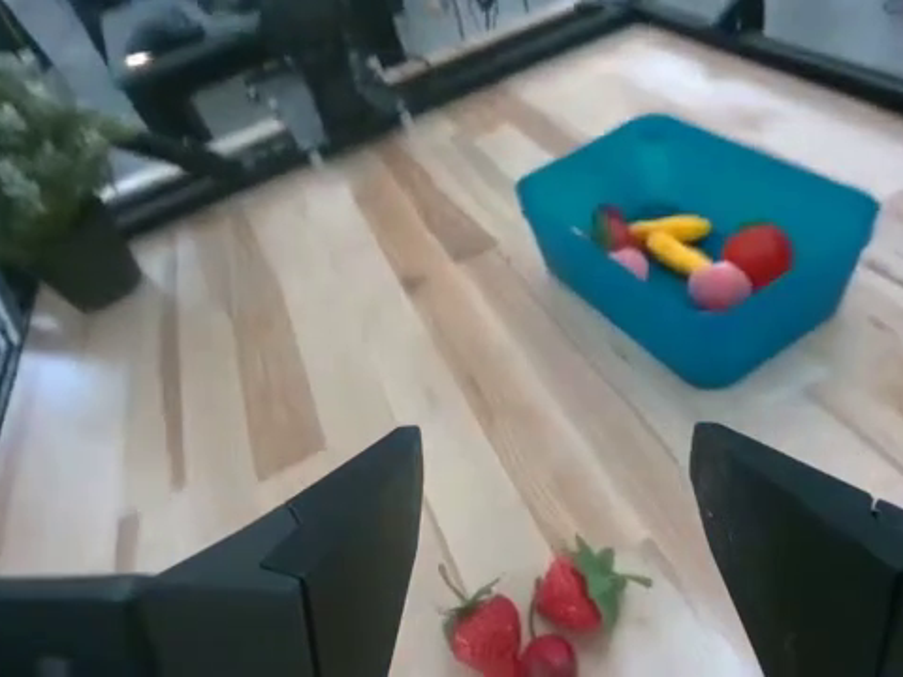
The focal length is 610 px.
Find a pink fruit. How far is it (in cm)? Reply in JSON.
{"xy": [717, 284], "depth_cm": 35.2}
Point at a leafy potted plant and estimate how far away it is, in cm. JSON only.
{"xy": [2, 162], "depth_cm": 42.8}
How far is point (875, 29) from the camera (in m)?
2.481
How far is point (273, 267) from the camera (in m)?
0.532
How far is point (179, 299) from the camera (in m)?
0.531
